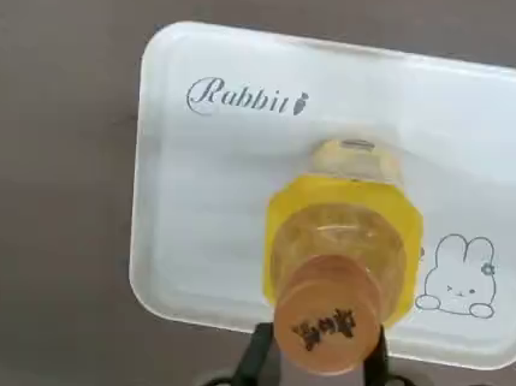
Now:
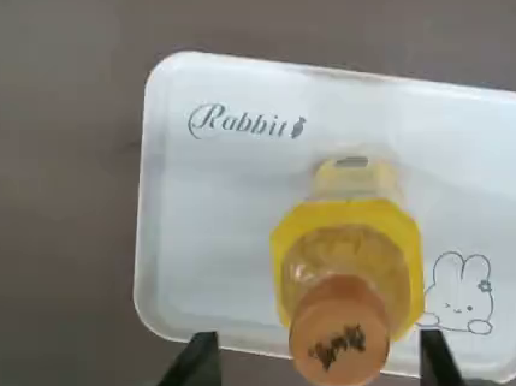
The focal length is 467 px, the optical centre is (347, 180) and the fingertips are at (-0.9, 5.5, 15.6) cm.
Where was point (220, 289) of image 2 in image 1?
[218, 269]
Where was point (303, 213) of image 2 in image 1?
[297, 190]
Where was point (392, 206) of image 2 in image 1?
[392, 188]
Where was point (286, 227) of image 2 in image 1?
[279, 205]
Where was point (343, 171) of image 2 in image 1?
[343, 152]
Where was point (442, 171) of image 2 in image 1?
[446, 153]
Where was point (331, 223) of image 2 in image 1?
[325, 201]
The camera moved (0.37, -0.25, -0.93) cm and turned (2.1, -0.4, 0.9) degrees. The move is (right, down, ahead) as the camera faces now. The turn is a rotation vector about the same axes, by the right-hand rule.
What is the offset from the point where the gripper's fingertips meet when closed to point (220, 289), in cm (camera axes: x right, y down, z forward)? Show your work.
Same point in image 1: (218, 269)
Lens distortion: small
With the camera's turn undone = (218, 269) rotated by (-2.1, 0.4, -0.9) degrees = (222, 289)
Shift in x = 222 - 220 = 2 px, too small to triangulate
Depth ≈ 36.2 cm
Right of the camera = (x - centre x) * depth / focal length = (220 - 347) * 36.2 / 467 = -9.8 cm
Down from the camera = (y - centre y) * depth / focal length = (289 - 180) * 36.2 / 467 = 8.4 cm
Offset = (right, down, depth) - fingertips = (-9.8, 8.4, 36.2) - (-0.9, 5.5, 15.6) = (-8.9, 2.9, 20.6) cm
Between the fingers? no
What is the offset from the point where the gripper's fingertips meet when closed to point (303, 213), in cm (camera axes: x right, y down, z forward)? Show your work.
Same point in image 1: (297, 190)
Lens distortion: small
With the camera's turn undone = (297, 190) rotated by (-2.1, 0.4, -0.9) degrees = (301, 208)
Shift in y = 208 - 213 = -5 px, too small to triangulate
Depth ≈ 19.4 cm
Right of the camera = (x - centre x) * depth / focal length = (303 - 347) * 19.4 / 467 = -1.8 cm
Down from the camera = (y - centre y) * depth / focal length = (213 - 180) * 19.4 / 467 = 1.4 cm
Offset = (right, down, depth) - fingertips = (-1.8, 1.4, 19.4) - (-0.9, 5.5, 15.6) = (-0.9, -4.1, 3.8) cm
Between the fingers? no
